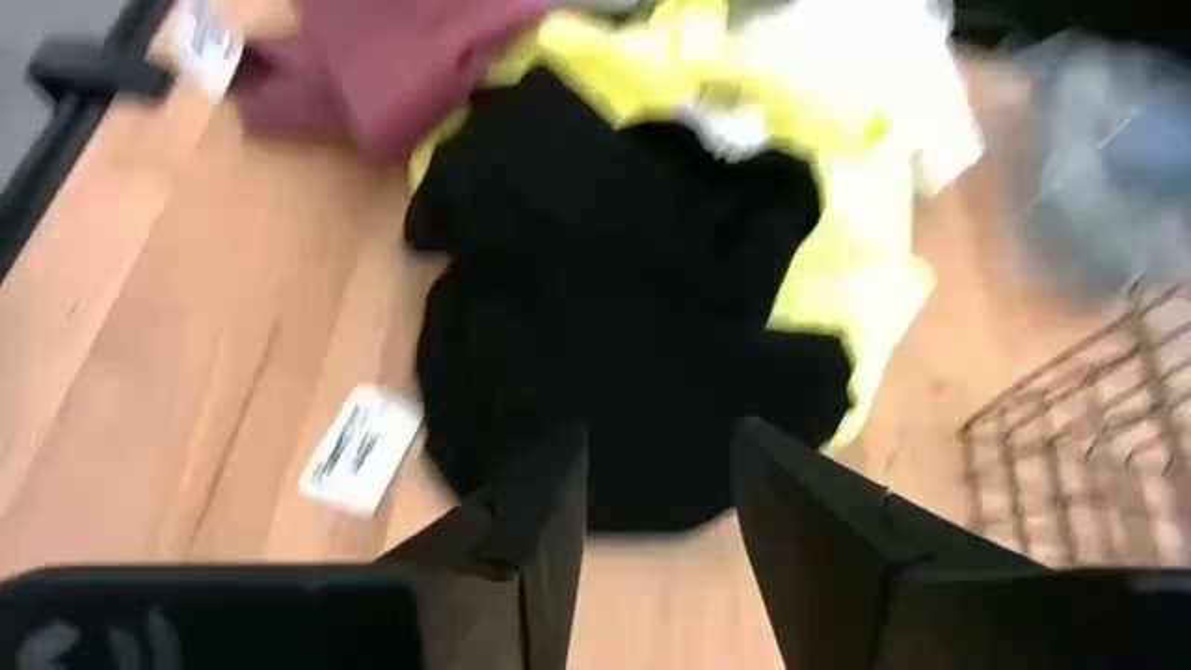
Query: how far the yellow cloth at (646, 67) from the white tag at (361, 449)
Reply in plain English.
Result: As the crow flies, the yellow cloth at (646, 67) to the white tag at (361, 449) is 216 millimetres.
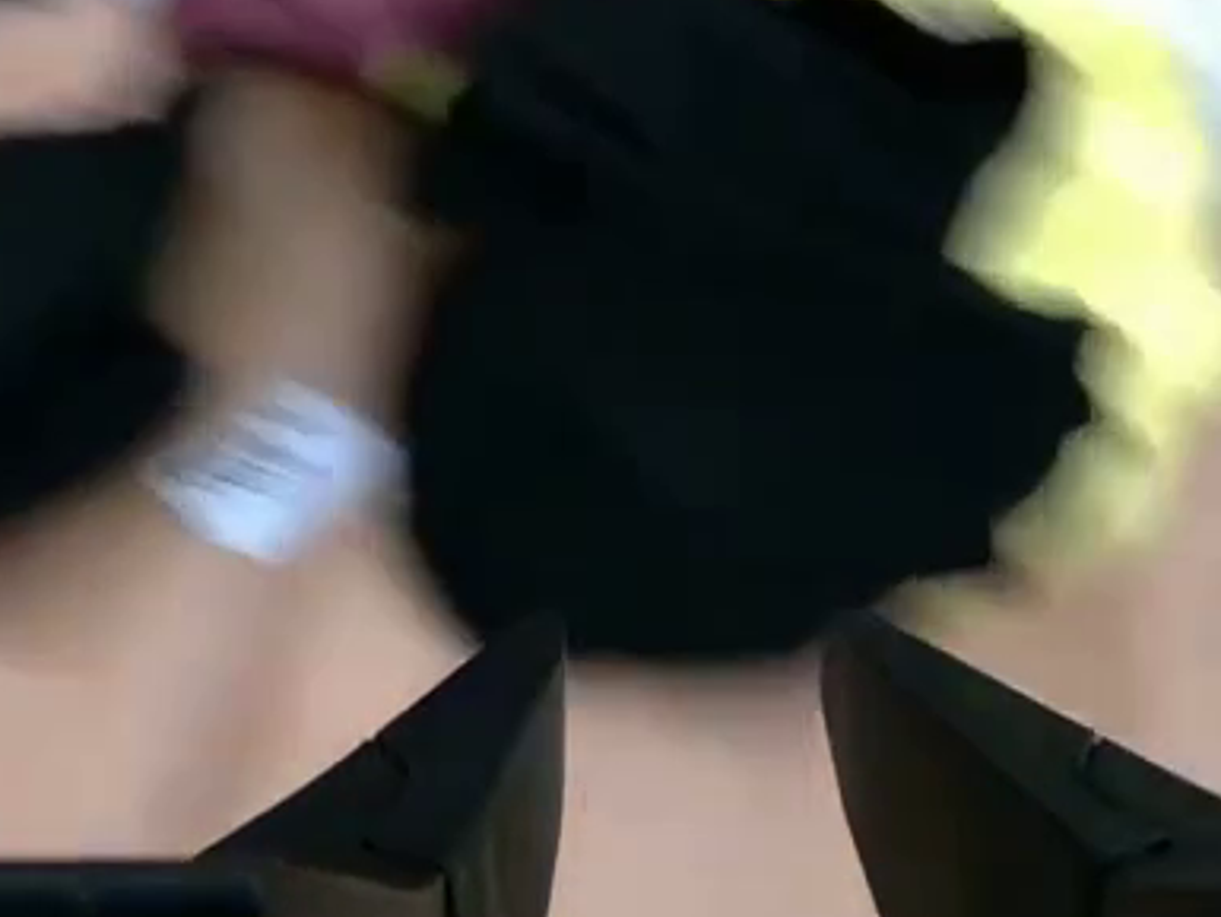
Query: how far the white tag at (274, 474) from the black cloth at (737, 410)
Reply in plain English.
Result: As the crow flies, the white tag at (274, 474) to the black cloth at (737, 410) is 131 millimetres.
